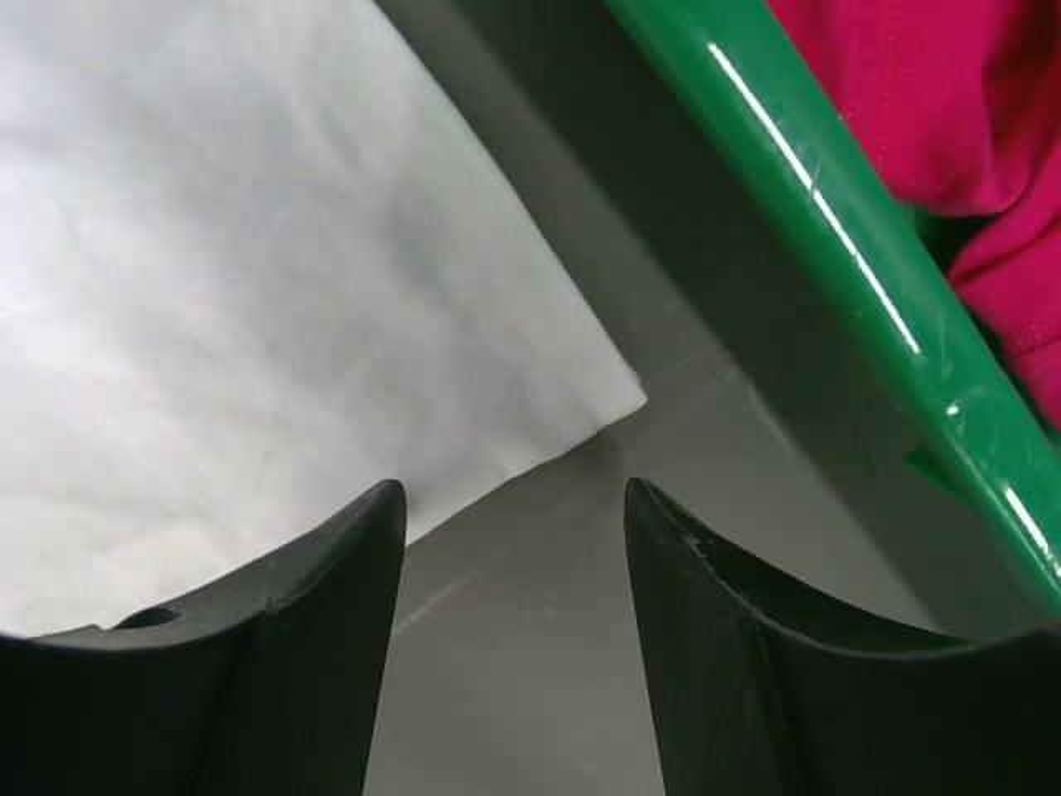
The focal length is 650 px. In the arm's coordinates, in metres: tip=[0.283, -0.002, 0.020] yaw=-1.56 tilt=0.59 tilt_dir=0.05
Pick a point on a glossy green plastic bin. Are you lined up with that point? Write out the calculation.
Glossy green plastic bin: at (723, 53)
Spot straight below the gripper: (515, 475)
Gap right in the picture ≈ 0.026 m
Gap up in the picture ≈ 0.079 m
Picture right, in the arm's axes = (cos(yaw), sin(yaw)) = (cos(-1.56), sin(-1.56)) = (0.011, -1.000)
Picture up, in the arm's axes = (-sin(yaw), cos(yaw)) = (1.000, 0.011)
Move = gap right × picture right + gap up × picture up = 0.026 × (0.011, -1.000) + 0.079 × (1.000, 0.011) = (0.079, -0.025) m
New position = tip + move = (0.283, -0.002) + (0.079, -0.025) = (0.362, -0.027) m
Distance to move = √(0.079² + (-0.025)²) = 0.083 m
Lined up (within 0.02 m)? 0.083 ≥ 0.02, so no
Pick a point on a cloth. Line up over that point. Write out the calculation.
Cloth: at (285, 297)
Spot straight below the gripper: (515, 475)
Gap right in the picture ≈ -0.049 m
Gap up in the picture ≈ 0.044 m
Picture right, in the arm's axes = (cos(yaw), sin(yaw)) = (cos(-1.56), sin(-1.56)) = (0.011, -1.000)
Picture up, in the arm's axes = (-sin(yaw), cos(yaw)) = (1.000, 0.011)
Move = gap right × picture right + gap up × picture up = -0.049 × (0.011, -1.000) + 0.044 × (1.000, 0.011) = (0.043, 0.049) m
New position = tip + move = (0.283, -0.002) + (0.043, 0.049) = (0.326, 0.047) m
Distance to move = √(0.043² + 0.049²) = 0.065 m
Lined up before the move (within 0.02 m)? 0.065 ≥ 0.02, so no
